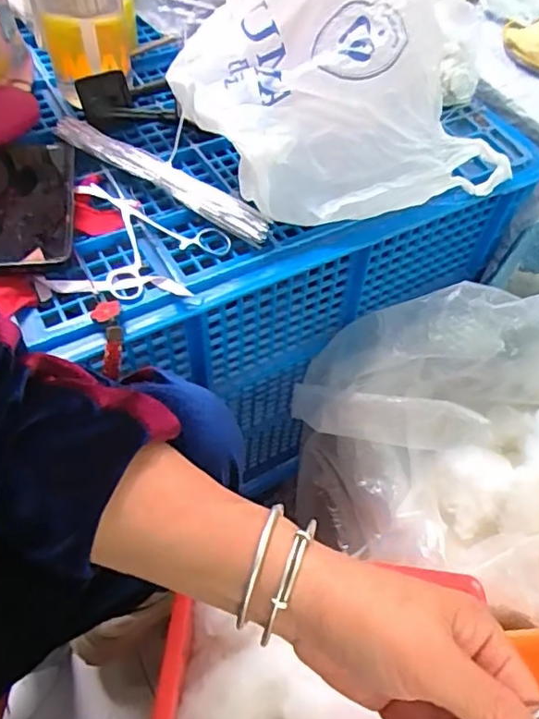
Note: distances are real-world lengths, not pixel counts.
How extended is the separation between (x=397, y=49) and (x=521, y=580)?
0.474 m

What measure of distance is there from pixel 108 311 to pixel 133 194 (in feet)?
0.506

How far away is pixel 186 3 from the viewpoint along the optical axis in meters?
0.615

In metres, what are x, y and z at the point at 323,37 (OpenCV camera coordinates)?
(0.045, -0.269, 0.475)

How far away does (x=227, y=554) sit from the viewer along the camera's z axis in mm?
290

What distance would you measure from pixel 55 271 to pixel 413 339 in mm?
327

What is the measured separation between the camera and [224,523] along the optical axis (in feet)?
0.978

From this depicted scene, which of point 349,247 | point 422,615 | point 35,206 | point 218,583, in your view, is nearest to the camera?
point 422,615

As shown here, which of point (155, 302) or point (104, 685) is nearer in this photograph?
point (155, 302)

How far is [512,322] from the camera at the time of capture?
541 mm

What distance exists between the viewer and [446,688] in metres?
0.232

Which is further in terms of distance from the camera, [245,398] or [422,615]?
[245,398]

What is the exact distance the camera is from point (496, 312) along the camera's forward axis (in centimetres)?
53.7

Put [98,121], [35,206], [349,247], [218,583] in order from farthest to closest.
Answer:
[35,206]
[98,121]
[349,247]
[218,583]

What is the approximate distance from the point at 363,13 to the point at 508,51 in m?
0.317

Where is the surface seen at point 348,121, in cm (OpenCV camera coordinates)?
(7.0, -21.1, 50.2)

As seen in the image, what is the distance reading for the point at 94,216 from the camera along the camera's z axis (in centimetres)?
51.1

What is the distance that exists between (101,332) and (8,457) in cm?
14.0

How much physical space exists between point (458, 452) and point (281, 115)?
14.57 inches

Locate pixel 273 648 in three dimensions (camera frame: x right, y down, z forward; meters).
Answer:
(0.003, 0.209, 0.415)

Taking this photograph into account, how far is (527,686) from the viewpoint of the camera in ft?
0.828

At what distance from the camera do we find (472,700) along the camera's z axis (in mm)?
228
